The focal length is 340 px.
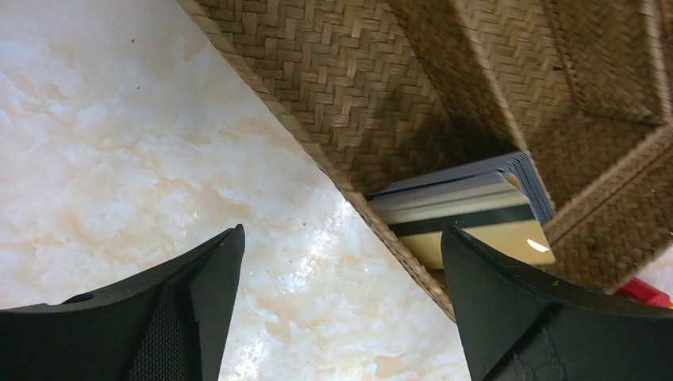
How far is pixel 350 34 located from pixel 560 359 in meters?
0.17

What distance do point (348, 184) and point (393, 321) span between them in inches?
6.72

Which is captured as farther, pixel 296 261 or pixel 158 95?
pixel 296 261

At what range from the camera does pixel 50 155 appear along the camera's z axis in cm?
16.9

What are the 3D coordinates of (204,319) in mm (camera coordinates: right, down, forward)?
(-42, 40, 105)

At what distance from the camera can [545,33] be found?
8.57 inches

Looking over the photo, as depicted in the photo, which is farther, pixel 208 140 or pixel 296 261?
pixel 296 261

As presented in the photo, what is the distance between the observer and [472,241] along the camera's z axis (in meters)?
0.12

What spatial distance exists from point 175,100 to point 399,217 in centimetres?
13.5

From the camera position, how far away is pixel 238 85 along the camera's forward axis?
0.18m

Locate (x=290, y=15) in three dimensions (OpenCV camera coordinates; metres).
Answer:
(-0.027, -0.090, 0.175)

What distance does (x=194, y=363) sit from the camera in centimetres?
9.9

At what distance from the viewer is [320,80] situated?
191 mm

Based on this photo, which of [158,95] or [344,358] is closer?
[158,95]

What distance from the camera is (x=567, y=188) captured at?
8.24 inches

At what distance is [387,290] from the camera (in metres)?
0.27

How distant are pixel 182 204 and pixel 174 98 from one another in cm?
5.9

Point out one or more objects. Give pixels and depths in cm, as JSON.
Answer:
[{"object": "desk", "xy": [120, 159], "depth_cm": 17.8}]
